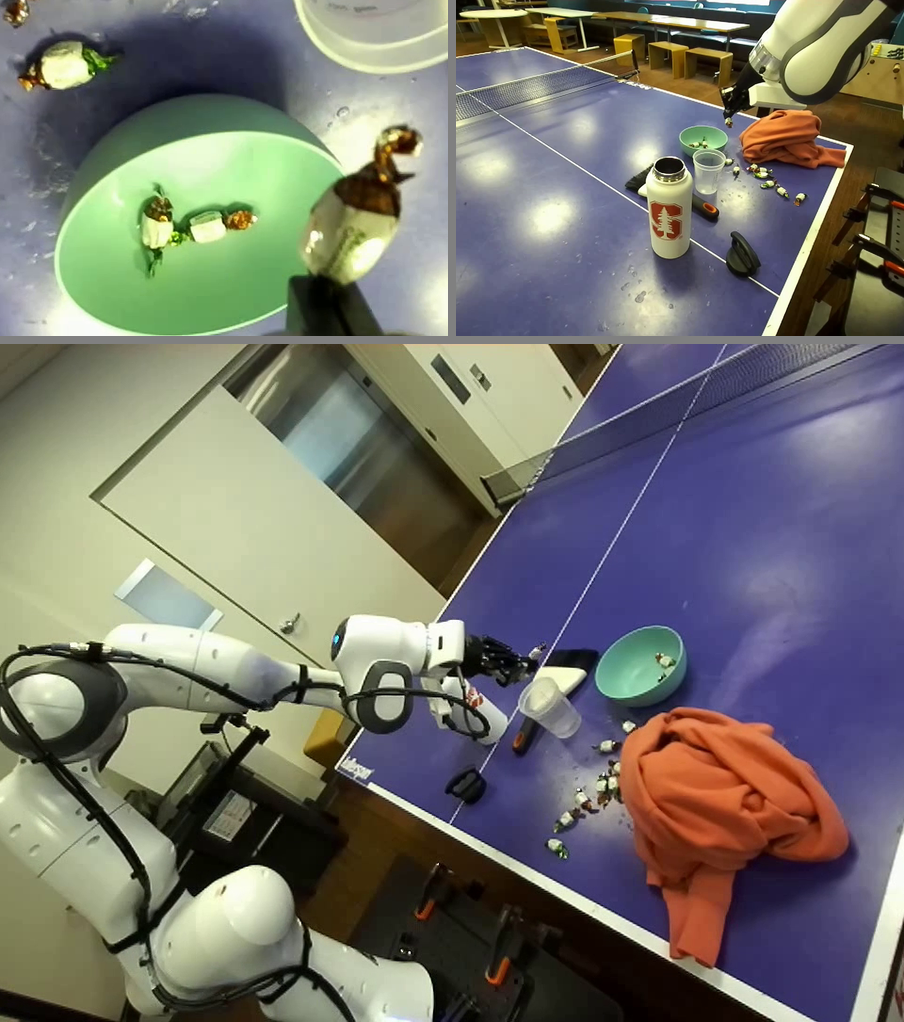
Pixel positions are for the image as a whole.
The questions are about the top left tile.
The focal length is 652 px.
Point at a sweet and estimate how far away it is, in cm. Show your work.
Location: (352, 234)
Edge pixels: (317, 274), (416, 132)
Span in the image = √((416 - 317)² + (274 - 132)²) = 173 px
Actual span ≈ 3.9 cm
Distance from the camera = focal length × actual span / span in the image = 652 × 3.9 / 173 = 14.7 cm
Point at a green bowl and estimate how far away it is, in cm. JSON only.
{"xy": [197, 304], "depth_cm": 42.9}
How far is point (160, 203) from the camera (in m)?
0.406
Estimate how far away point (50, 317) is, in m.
0.493
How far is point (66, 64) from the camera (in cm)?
32.0
